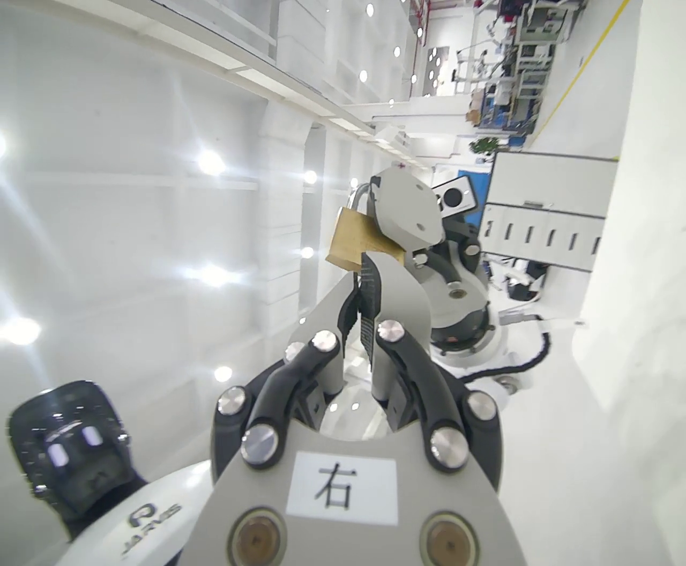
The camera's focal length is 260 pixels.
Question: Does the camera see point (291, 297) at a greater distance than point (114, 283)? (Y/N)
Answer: Y

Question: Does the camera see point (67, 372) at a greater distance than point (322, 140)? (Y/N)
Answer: N

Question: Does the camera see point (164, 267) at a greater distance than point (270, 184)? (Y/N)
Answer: N

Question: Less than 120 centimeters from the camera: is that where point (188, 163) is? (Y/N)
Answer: N

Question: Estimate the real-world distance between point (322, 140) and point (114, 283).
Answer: about 379 centimeters

